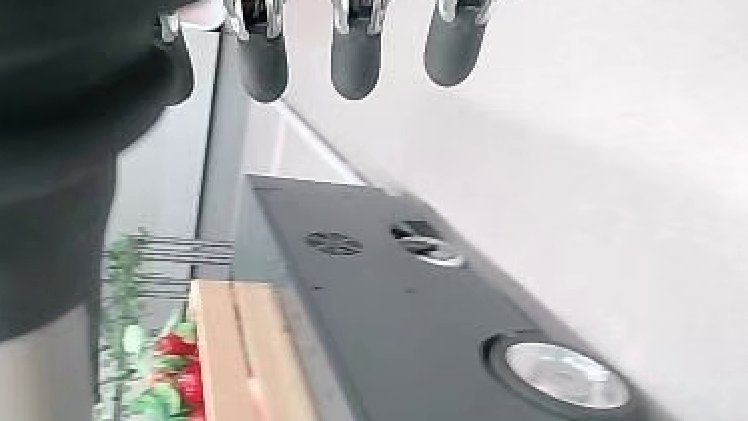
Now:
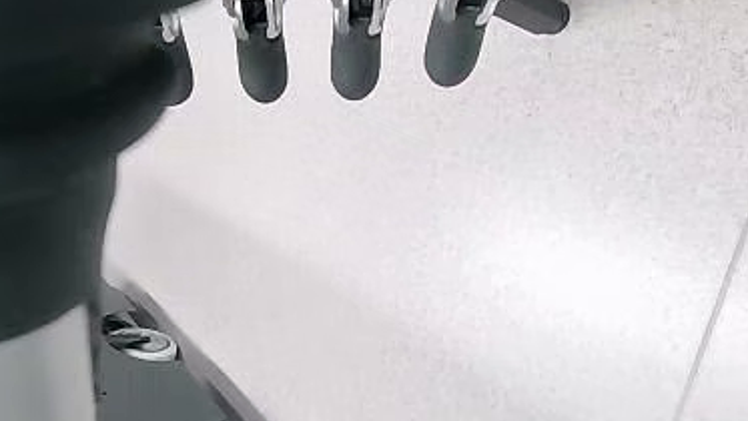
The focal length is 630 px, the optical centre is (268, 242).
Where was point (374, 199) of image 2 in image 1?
out of view
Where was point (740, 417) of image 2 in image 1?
out of view
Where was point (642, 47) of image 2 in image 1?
out of view
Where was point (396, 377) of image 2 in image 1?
out of view
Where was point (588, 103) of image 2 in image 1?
out of view
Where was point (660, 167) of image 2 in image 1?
out of view
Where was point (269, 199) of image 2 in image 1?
[596, 95]
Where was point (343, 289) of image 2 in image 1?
[704, 195]
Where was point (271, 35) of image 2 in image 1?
on the gripper
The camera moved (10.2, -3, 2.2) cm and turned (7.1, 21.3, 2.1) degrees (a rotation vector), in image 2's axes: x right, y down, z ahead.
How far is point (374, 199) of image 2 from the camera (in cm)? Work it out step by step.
Match in image 1: out of view, so can't triangulate
Depth by eye ≈ 82.0 cm
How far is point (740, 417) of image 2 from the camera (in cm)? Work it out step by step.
Match in image 1: out of view, so can't triangulate
Depth by eye ≈ 44.9 cm
